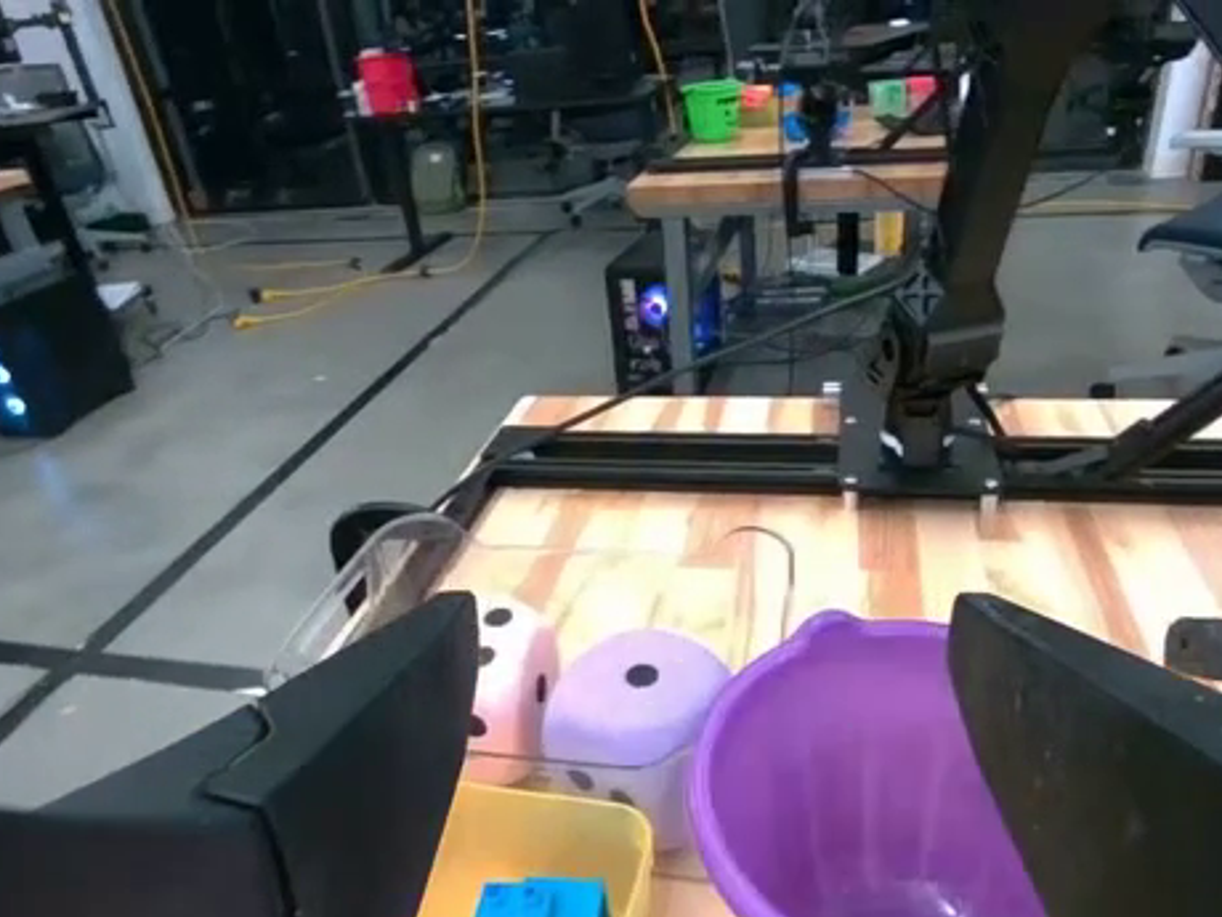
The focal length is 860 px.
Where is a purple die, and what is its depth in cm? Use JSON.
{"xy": [636, 689], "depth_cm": 41.8}
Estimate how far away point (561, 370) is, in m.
3.220
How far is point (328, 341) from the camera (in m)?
3.736
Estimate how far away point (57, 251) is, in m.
3.412
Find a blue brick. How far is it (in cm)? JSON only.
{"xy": [514, 915], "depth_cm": 36.3}
